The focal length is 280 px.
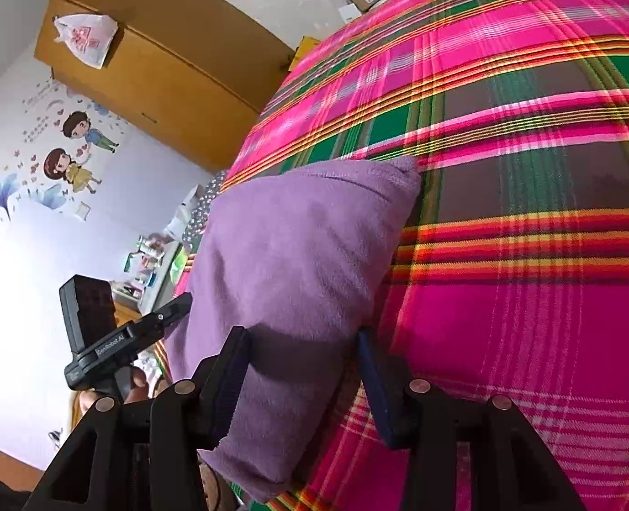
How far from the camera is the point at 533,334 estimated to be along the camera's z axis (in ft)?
0.243

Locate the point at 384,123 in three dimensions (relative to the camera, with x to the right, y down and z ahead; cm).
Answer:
(5.5, -10.2, 19.6)

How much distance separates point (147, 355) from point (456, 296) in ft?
4.016

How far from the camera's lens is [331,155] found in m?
0.233

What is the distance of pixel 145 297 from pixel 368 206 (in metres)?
1.504

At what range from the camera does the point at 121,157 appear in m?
1.421

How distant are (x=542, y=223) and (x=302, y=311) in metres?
0.109

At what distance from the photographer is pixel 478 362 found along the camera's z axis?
0.086 m

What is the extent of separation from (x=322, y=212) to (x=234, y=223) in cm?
9.1

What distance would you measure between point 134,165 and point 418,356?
1.931 metres

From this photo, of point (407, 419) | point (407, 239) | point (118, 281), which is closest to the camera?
point (407, 419)

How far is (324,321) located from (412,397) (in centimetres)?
5.2

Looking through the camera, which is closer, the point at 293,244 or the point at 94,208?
the point at 293,244

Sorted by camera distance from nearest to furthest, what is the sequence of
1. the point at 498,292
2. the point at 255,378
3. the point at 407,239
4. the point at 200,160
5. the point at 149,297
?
the point at 498,292 → the point at 255,378 → the point at 407,239 → the point at 149,297 → the point at 200,160

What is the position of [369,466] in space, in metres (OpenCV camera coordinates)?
(0.024, 0.089, 0.093)

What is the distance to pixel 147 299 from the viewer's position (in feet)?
4.050

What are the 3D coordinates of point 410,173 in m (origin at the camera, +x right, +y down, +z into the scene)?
(0.049, -0.042, 0.134)

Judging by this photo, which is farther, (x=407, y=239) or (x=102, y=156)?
(x=102, y=156)

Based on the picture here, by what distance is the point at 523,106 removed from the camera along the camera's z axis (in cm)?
10.8

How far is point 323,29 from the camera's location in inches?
44.80

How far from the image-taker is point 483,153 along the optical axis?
0.395 ft

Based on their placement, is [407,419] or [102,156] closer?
[407,419]

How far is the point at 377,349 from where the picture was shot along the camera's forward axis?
0.100 meters
